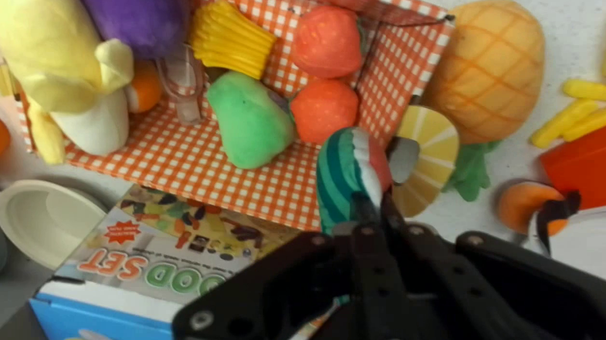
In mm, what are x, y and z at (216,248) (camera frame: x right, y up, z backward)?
(-76, -69, -310)

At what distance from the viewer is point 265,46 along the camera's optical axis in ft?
0.90

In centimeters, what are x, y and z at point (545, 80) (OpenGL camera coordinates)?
(20.0, 7.4, -29.3)

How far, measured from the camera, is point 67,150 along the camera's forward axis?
267mm

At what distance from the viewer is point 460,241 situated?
4.75 inches

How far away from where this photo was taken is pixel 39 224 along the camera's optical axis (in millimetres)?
455

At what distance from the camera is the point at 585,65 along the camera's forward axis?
0.28 meters

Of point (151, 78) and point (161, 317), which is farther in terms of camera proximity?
point (151, 78)

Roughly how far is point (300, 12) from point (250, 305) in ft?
0.80

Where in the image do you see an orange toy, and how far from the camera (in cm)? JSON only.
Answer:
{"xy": [147, 87], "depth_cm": 28.9}

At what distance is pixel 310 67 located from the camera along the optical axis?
0.25 m

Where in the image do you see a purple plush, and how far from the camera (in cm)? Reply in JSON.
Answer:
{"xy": [142, 22], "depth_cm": 22.1}

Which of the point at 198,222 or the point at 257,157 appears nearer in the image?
the point at 257,157

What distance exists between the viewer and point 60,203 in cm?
43.9

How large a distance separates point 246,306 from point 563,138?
33.6cm

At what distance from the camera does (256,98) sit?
10.91 inches

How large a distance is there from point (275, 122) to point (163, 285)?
0.501 feet

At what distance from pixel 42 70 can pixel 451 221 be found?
0.38 m
